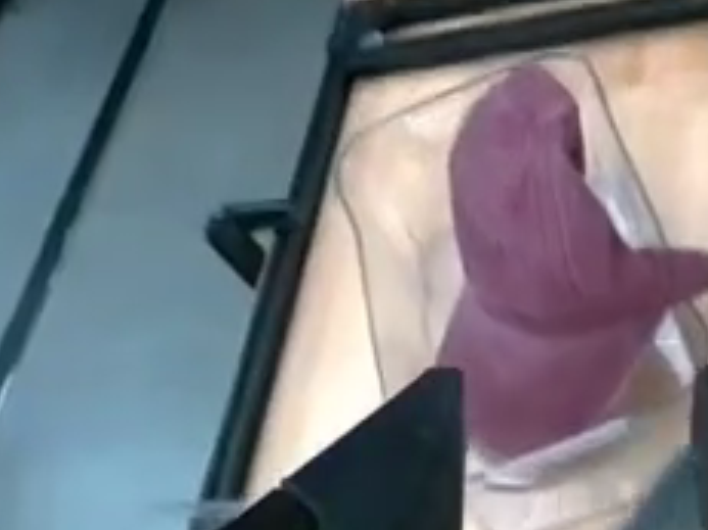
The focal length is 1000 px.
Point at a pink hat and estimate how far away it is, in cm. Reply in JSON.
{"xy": [568, 298], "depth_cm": 47.7}
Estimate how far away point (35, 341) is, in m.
2.088
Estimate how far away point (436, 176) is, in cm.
73.3
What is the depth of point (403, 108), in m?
0.792
